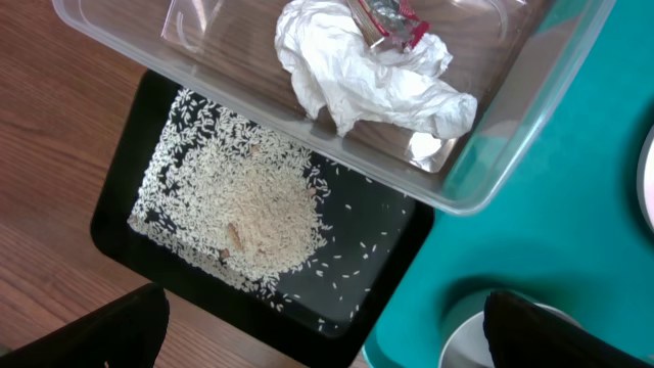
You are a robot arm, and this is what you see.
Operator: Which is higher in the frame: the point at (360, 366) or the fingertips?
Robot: the fingertips
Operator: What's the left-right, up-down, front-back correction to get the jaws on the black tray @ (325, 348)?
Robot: left 0.00 m / down 0.21 m / forward 0.15 m
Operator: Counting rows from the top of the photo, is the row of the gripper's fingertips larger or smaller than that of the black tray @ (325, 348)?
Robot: smaller
